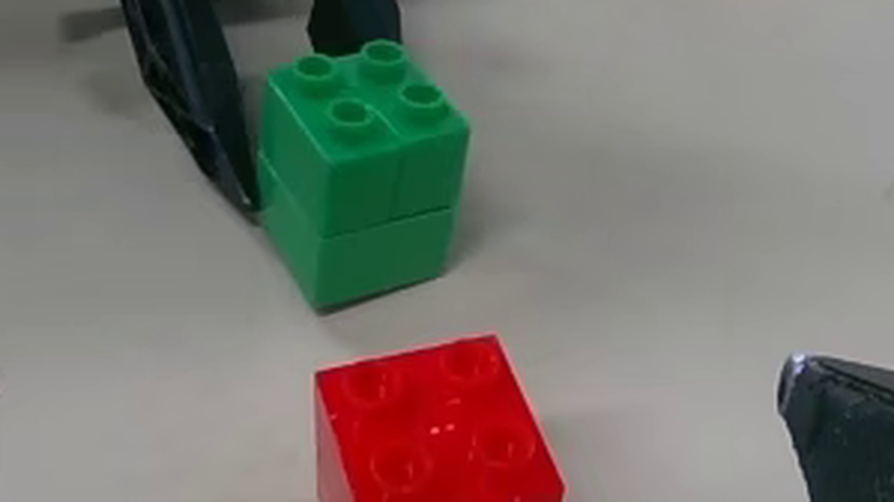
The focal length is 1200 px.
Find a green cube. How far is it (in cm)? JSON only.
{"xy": [363, 135], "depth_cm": 21.7}
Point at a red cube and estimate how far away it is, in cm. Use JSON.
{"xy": [444, 488], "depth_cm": 17.6}
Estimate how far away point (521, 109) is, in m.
0.284
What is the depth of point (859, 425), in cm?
8.9
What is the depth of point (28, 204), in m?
0.266
